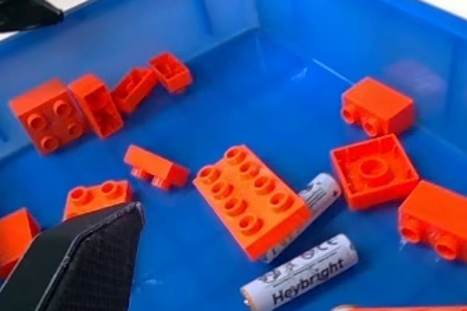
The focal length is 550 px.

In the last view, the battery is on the right.
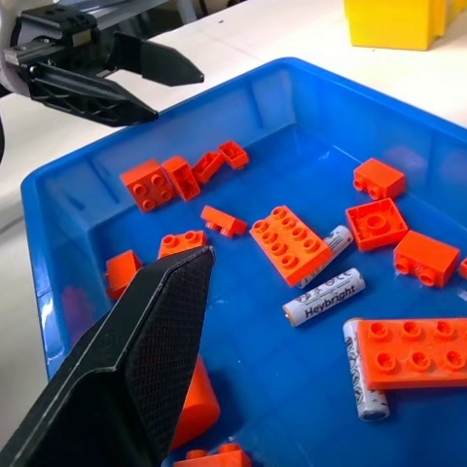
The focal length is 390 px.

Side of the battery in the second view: right.
